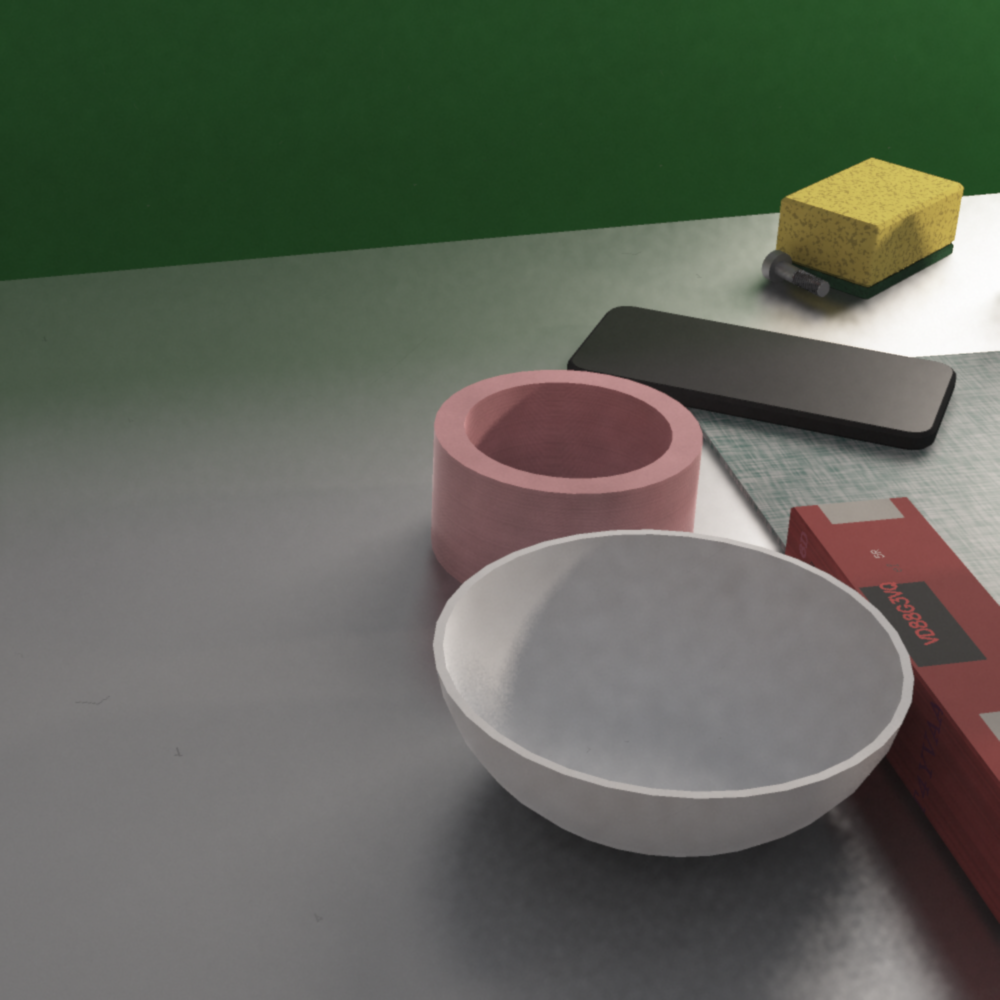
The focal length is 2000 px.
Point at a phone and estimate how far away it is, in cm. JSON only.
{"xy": [773, 376], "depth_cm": 86.0}
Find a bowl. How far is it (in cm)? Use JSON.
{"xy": [671, 687], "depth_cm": 65.8}
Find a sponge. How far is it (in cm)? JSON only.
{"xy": [870, 226], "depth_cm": 94.8}
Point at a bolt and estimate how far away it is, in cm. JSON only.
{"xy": [784, 269], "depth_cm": 96.8}
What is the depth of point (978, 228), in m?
1.054
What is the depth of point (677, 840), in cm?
55.5
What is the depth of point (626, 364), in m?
0.864
